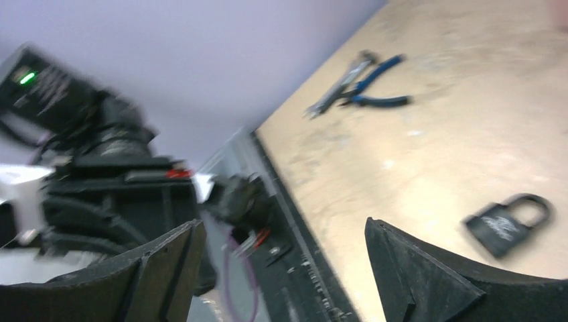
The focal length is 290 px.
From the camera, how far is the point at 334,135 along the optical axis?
1.963 feet

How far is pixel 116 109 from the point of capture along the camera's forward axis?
0.270m

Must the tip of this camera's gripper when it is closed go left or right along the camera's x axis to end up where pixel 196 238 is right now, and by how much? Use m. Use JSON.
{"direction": "left", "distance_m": 0.040}

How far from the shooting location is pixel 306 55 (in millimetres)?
718

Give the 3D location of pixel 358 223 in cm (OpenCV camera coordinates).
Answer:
(11.6, 9.7, 48.5)

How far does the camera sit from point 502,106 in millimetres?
429

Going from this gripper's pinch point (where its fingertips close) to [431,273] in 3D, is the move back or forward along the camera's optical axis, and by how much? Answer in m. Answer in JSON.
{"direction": "back", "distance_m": 0.069}

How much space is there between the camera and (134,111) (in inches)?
11.20

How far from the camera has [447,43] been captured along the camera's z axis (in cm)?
53.2

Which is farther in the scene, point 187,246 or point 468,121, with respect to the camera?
point 468,121

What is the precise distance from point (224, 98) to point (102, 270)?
676mm

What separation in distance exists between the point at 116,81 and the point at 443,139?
0.634m

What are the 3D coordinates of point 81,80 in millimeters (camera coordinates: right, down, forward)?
(-178, -73, 247)

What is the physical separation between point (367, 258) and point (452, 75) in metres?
0.343

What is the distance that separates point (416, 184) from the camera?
45.5cm

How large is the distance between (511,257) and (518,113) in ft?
0.673

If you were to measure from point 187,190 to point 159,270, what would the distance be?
5.77 inches

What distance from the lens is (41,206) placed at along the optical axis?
0.615ft

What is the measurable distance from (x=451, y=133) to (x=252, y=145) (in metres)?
0.448

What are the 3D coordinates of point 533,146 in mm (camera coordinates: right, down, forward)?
(326, -24, 383)

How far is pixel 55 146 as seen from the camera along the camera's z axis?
25.7 centimetres

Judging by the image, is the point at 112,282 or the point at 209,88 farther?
the point at 209,88

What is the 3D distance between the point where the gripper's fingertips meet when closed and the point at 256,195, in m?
0.406

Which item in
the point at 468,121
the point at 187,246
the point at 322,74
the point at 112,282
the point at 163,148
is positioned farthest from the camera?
the point at 163,148

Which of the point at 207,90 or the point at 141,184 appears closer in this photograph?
the point at 141,184

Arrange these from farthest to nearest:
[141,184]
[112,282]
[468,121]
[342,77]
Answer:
[342,77] → [468,121] → [141,184] → [112,282]

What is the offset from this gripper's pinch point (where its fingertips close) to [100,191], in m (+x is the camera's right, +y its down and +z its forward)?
(-0.129, -0.008, 0.051)
